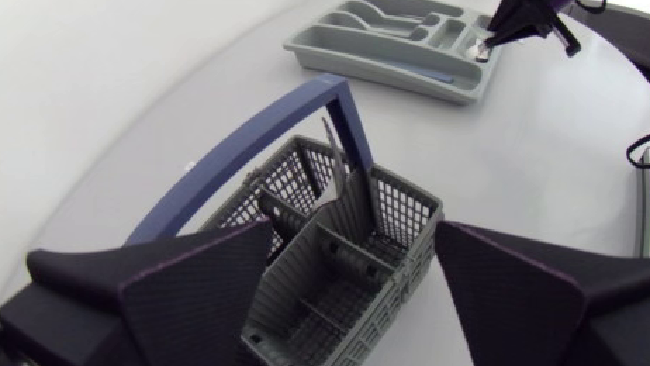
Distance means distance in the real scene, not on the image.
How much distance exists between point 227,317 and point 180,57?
73.3 cm

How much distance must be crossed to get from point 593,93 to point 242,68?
684 mm

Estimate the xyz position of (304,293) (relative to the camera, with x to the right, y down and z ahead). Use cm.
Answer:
(-1.9, 9.5, 26.2)

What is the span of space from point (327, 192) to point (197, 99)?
1.624ft

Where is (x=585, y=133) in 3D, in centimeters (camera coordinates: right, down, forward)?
(37.5, -6.4, 34.3)

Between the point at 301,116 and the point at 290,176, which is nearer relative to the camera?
the point at 301,116

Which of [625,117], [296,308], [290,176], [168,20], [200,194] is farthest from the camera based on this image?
[168,20]

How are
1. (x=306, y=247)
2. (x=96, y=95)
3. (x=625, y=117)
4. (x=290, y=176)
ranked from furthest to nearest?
(x=96, y=95)
(x=625, y=117)
(x=290, y=176)
(x=306, y=247)

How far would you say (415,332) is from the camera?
26.8 centimetres

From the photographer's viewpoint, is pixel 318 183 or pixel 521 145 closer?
pixel 318 183

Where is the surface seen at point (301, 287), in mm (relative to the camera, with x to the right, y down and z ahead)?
(-20, 87, 255)

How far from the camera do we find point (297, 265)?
9.35 inches

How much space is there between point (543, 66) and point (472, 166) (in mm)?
290

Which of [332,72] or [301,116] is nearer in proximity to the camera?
[301,116]

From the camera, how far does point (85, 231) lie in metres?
0.450

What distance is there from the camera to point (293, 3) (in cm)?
85.0

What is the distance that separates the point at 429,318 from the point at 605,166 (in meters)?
0.312

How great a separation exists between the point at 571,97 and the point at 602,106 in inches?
2.40

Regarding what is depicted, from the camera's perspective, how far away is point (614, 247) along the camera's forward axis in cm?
24.6

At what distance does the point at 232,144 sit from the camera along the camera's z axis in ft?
0.482

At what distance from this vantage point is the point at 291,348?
26.1cm

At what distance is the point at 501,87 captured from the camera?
17.07 inches

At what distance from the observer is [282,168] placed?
294mm
